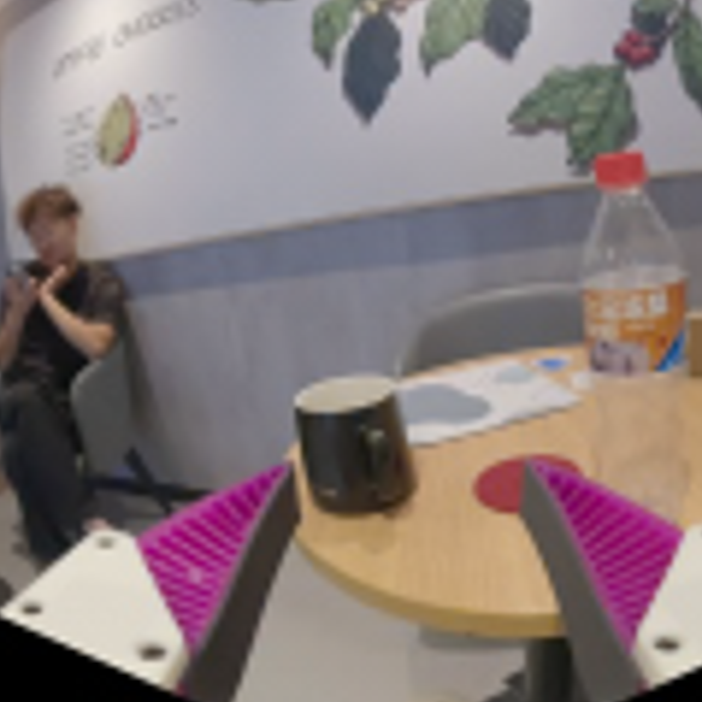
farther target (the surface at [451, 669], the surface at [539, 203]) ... The surface at [539, 203]
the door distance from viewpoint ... Not in view
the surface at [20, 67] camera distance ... 5.7 ft
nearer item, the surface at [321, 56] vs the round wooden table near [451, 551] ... The round wooden table near [451, 551]
